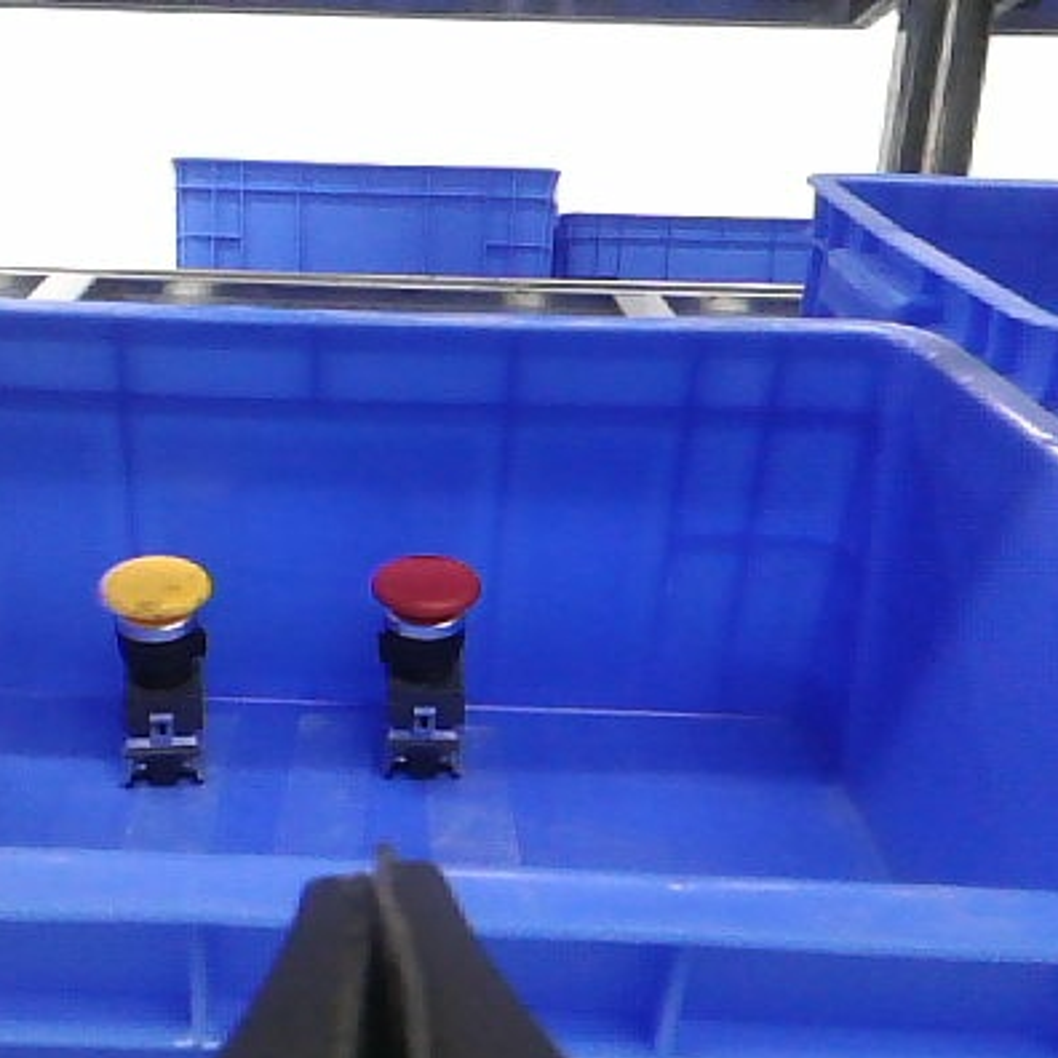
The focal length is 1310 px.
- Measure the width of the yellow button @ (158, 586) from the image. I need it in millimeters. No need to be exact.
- around 36 millimetres
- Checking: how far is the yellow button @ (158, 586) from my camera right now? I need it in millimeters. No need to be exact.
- around 428 millimetres
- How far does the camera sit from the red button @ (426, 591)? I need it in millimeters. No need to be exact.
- around 432 millimetres
